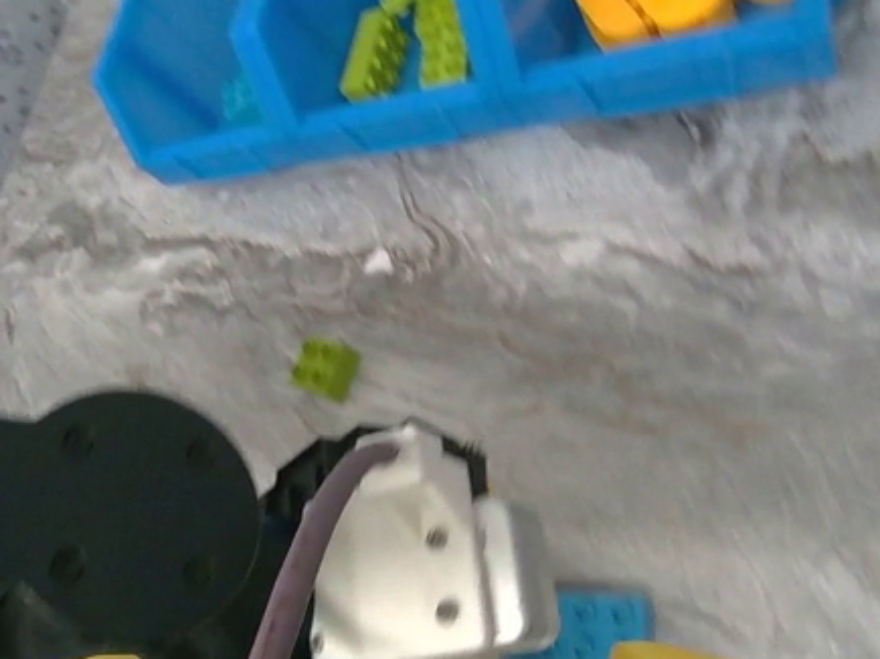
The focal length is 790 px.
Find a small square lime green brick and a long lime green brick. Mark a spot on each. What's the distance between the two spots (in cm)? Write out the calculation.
Small square lime green brick: at (326, 370), depth ≈ 46.9 cm
Long lime green brick: at (379, 47), depth ≈ 52.2 cm
Offset across the image ≈ 21.8 cm
Depth offset = 52.2 − 46.9 = 5.3 cm
Straight-line distance = √(offset across the image² + depth offset²) = √(21.8² + 5.3²) = 22.4 cm
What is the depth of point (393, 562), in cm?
22.5
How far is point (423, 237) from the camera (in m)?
0.485
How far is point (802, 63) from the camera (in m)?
0.348
